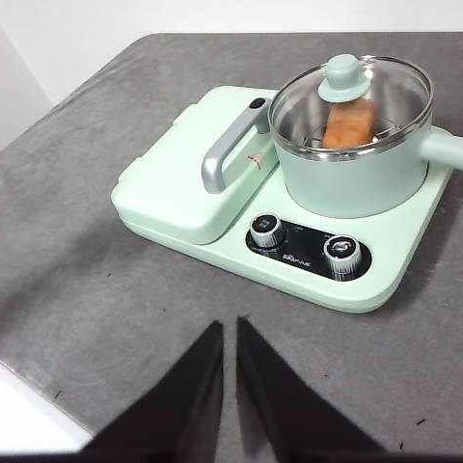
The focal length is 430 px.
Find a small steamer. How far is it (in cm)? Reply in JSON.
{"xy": [345, 169], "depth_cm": 40.2}
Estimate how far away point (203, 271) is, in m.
0.528
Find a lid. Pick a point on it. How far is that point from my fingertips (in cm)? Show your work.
Where the fingertips would meet: pixel (231, 334), depth ≈ 12.3 cm
Lid: pixel (350, 92), depth ≈ 41.1 cm
Ahead = object depth − fingertip depth = 41.1 − 12.3 = 28.8 cm
Right of the fingertips ≈ 11.5 cm
Down from the fingertips ≈ -16.0 cm
Straight-line distance = √(ahead² + right² + down²) = √(28.8² + 11.5² + (-16.0)²) = 34.9 cm
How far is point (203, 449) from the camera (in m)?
0.088
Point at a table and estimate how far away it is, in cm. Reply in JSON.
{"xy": [56, 251], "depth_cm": 63.5}
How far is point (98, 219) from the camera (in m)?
0.655
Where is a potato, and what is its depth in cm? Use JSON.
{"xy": [348, 123], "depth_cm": 42.9}
